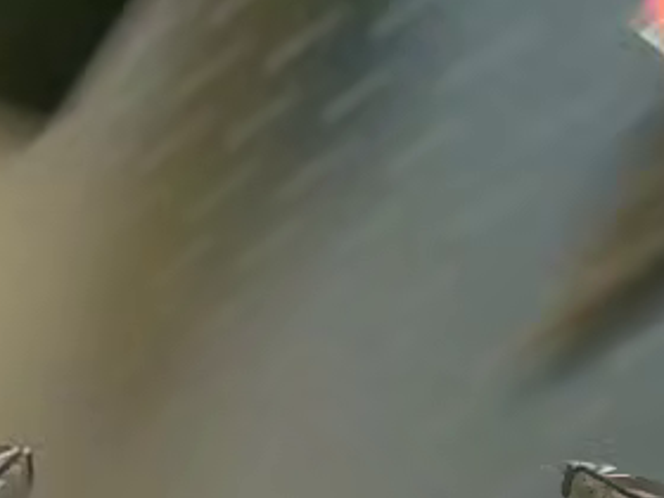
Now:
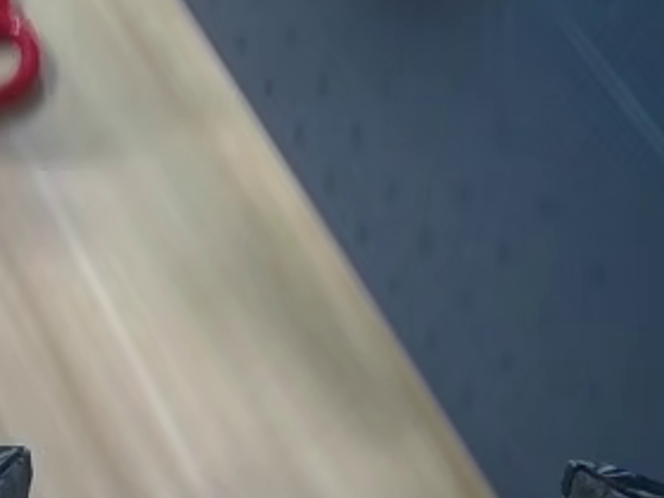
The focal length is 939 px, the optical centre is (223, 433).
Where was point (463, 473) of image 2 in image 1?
out of view
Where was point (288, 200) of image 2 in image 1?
out of view
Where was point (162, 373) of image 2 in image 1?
out of view
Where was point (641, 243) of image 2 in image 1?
out of view
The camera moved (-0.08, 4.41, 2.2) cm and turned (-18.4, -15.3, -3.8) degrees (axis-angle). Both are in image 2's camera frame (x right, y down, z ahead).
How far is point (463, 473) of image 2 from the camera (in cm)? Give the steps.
In image 1: out of view, so can't triangulate
Estimated depth ≈ 32.1 cm
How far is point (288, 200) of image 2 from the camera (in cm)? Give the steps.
In image 1: out of view, so can't triangulate
Estimated depth ≈ 35.9 cm
